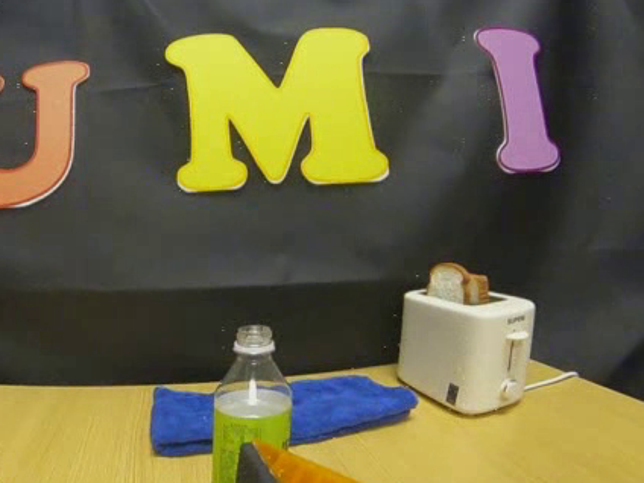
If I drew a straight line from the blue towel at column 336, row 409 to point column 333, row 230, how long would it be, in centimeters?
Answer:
30.2 cm
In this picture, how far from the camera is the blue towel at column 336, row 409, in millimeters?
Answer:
561 mm
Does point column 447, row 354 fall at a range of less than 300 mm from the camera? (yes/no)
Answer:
no
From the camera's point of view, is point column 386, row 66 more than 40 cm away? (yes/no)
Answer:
yes
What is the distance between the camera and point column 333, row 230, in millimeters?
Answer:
740 mm
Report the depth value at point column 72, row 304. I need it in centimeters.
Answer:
64.1 cm
